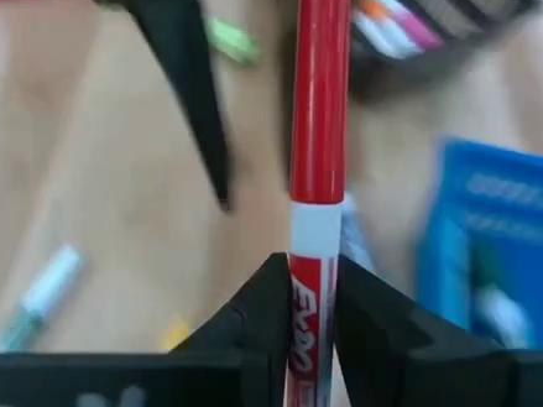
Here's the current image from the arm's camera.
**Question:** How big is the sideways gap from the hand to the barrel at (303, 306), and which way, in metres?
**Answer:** Left: 0.003 meters.

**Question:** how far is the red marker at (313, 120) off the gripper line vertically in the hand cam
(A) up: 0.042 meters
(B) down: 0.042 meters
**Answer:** (A) up: 0.042 meters

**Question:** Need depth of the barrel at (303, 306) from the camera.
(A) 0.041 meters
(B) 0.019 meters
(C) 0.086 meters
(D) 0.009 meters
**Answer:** (C) 0.086 meters

